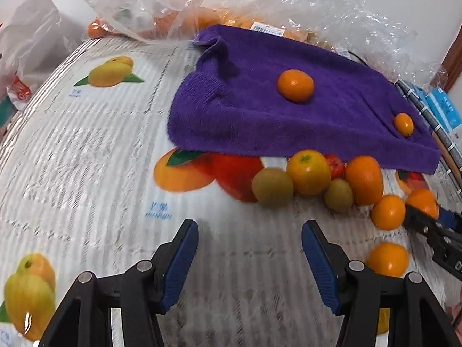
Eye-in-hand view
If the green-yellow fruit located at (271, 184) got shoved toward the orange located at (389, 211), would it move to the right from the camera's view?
yes
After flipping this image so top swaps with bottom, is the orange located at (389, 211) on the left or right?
right
